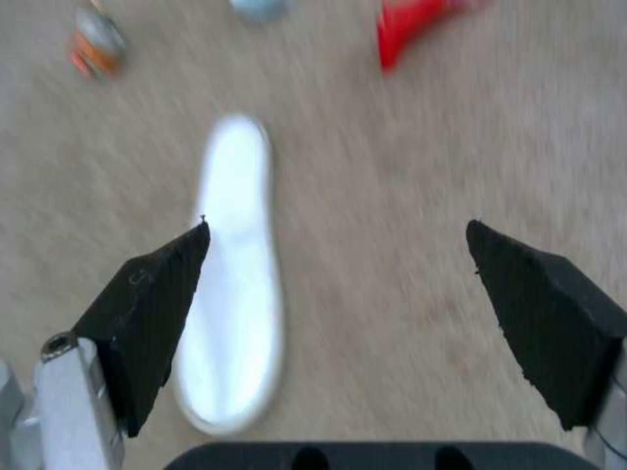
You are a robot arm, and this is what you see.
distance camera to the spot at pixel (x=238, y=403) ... 27 centimeters
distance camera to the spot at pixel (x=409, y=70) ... 39 centimeters
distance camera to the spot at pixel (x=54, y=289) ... 33 centimeters
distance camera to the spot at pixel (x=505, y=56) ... 39 centimeters
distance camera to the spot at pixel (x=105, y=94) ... 41 centimeters
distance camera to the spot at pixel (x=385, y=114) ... 37 centimeters
